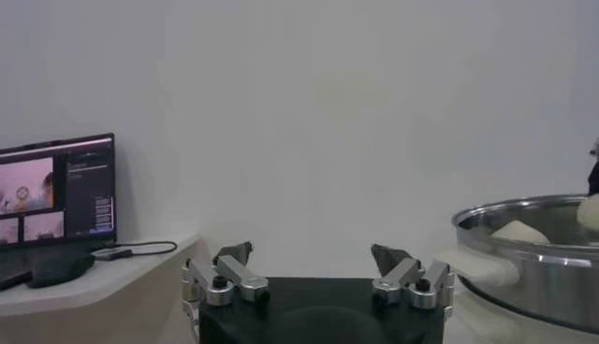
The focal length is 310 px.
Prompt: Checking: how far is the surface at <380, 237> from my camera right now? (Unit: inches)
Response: It's about 26.7 inches away.

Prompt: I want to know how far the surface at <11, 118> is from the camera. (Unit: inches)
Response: 29.5 inches from the camera.

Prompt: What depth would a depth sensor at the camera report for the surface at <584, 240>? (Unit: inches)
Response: Depth: 16.9 inches.

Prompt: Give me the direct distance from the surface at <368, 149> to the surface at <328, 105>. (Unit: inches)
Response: Straight line: 5.2 inches.

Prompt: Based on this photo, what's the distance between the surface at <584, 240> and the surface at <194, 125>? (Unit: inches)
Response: Roughly 28.8 inches in a straight line.

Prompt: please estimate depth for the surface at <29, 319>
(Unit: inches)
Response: I'd estimate 29.6 inches.

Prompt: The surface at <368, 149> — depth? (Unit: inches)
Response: 26.6 inches, roughly.

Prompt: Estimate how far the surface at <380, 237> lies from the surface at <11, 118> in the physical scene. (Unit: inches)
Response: Just about 36.7 inches.

